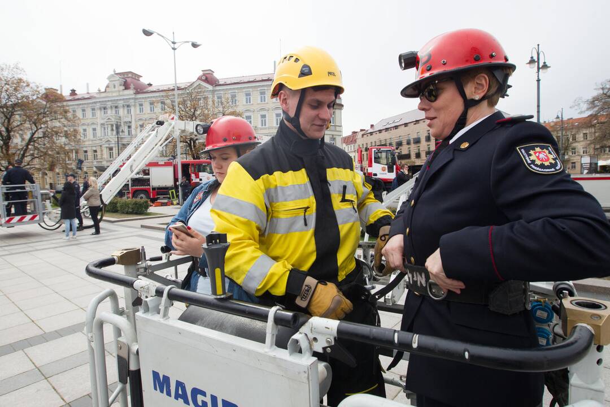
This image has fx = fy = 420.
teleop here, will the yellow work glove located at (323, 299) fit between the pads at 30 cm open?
Yes

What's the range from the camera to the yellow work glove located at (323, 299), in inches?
53.6

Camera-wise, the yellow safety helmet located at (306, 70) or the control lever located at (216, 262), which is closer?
control lever

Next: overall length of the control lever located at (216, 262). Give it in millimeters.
186

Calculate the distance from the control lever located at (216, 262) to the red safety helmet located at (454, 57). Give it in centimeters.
97.0

